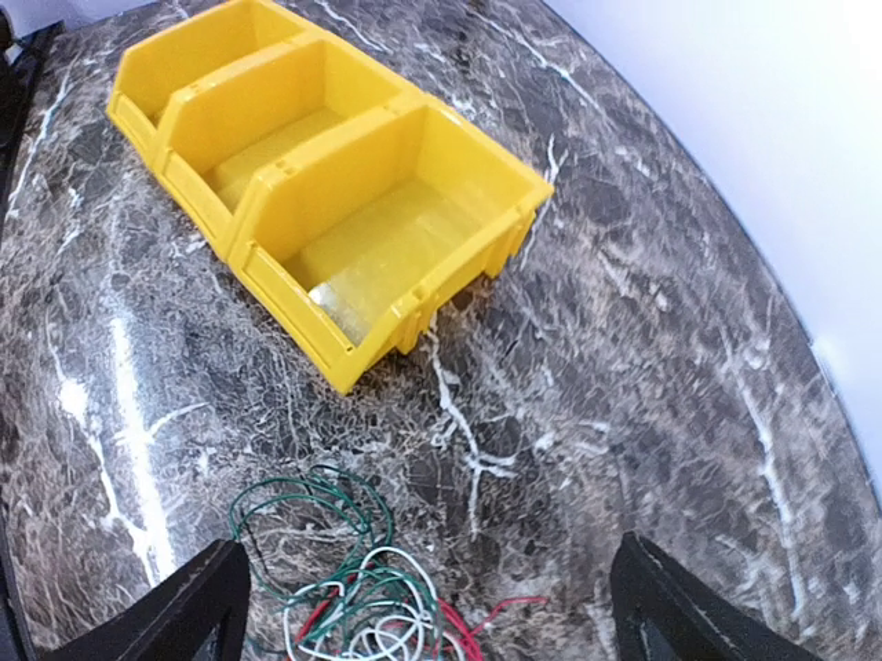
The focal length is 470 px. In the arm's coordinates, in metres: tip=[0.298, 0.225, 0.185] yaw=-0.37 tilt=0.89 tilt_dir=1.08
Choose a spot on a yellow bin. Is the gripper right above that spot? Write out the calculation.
Yellow bin: at (347, 196)
Spot straight below the gripper: (385, 548)
Offset right in the image ≈ -0.035 m
Offset up in the image ≈ 0.230 m
Image right, in the arm's axes = (cos(yaw), sin(yaw)) = (cos(-0.37), sin(-0.37)) = (0.932, -0.362)
Image up, in the arm's axes = (-sin(yaw), cos(yaw)) = (0.362, 0.932)
Move = offset right × image right + offset up × image up = -0.035 × (0.932, -0.362) + 0.230 × (0.362, 0.932) = (0.051, 0.227) m
Goal = tip + move = (0.298, 0.225) + (0.051, 0.227) = (0.349, 0.452) m
Distance to move = √(0.051² + 0.227²) = 0.233 m
Lined up (within 0.02 m)? 0.233 ≥ 0.02, so no
